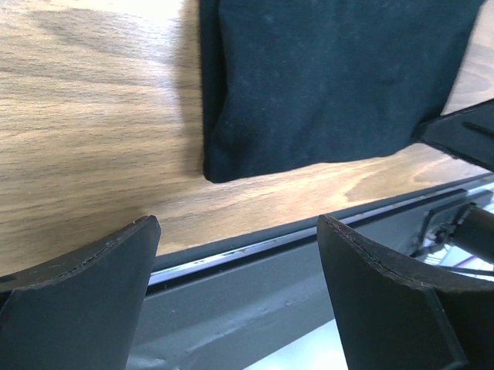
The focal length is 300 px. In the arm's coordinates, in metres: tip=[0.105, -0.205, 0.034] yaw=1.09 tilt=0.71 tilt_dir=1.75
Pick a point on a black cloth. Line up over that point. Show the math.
Black cloth: pixel (312, 81)
Where the gripper would land: (210, 199)
Gap right in the image ≈ 0.054 m
Gap up in the image ≈ 0.061 m
Image right, in the arm's axes = (cos(yaw), sin(yaw)) = (cos(1.09), sin(1.09)) = (0.462, 0.887)
Image up, in the arm's axes = (-sin(yaw), cos(yaw)) = (-0.887, 0.462)
Move = gap right · image right + gap up · image up = 0.054 · (0.462, 0.887) + 0.061 · (-0.887, 0.462) = (-0.029, 0.076) m
New position = tip + move = (0.105, -0.205) + (-0.029, 0.076) = (0.076, -0.129) m
Distance to move = √((-0.029)² + 0.076²) = 0.081 m
Lined up before moving (within 0.02 m)? 0.081 ≥ 0.02, so no
